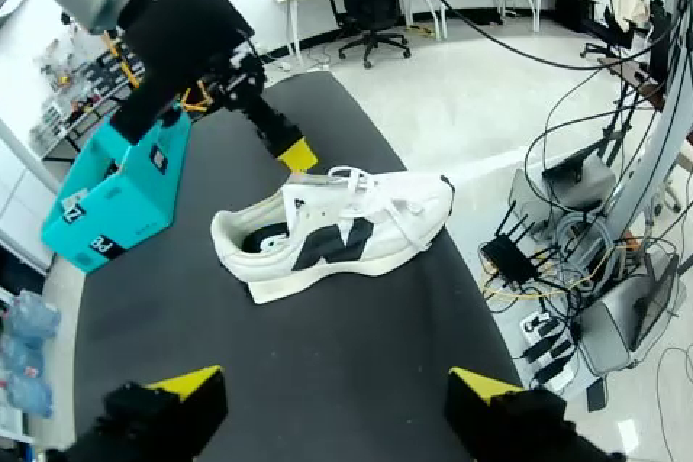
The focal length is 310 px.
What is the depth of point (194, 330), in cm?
39.2
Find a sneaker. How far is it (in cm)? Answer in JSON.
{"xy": [339, 222], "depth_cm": 32.0}
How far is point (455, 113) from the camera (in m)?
1.594
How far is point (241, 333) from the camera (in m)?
0.372
